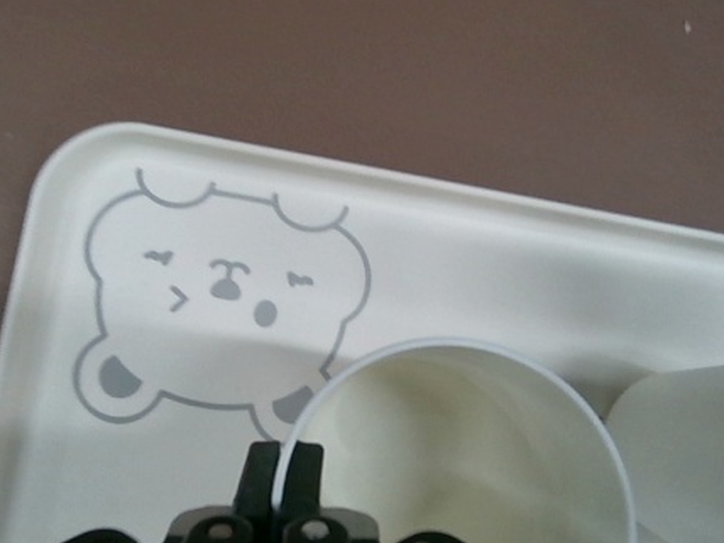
(1) In the actual world, the tray at (540, 269) is how far from the spot at (21, 224)?
Solution: About 19.3 cm, straight-line.
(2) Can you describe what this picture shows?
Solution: A black gripper is at the rim of a white cup on a white tray printed with a grey cartoon bear face, with another pale object beside the cup and a brown surface behind.
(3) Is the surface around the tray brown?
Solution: Yes, it is
(4) How far does the tray at (540, 269) lie from the point of view of this shot?
Solution: 25.6 cm.
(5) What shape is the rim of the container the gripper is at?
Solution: Round
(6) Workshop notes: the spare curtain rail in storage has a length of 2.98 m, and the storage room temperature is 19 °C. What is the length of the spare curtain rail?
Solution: The spare curtain rail is 2.98 m long.
(7) What distance separates the spot at (232, 337) from the camera?
Solution: Roughly 23.4 cm.
